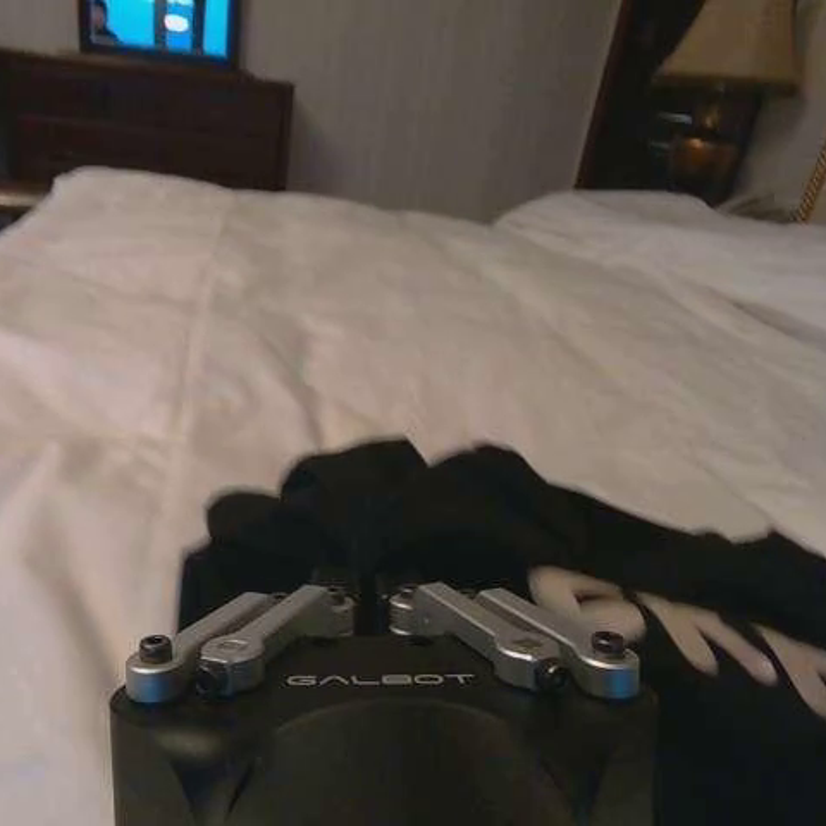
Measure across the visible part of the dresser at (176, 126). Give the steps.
Real size ≈ 110.6 cm
Endpoints: (0, 115), (287, 133)
Apparent size = √((287 - 0)² + (133 - 115)²) = 288 px
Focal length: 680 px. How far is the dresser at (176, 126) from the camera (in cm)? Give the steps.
Distance = focal length · real size / apparent size = 680 · 110.6 / 288 = 261.1 cm
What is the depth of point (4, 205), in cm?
145.5
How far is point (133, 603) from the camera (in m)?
0.279
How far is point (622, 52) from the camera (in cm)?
310.0
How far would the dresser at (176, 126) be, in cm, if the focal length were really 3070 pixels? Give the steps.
Distance = focal length · real size / apparent size = 3070 · 110.6 / 288 = 1179.0 cm
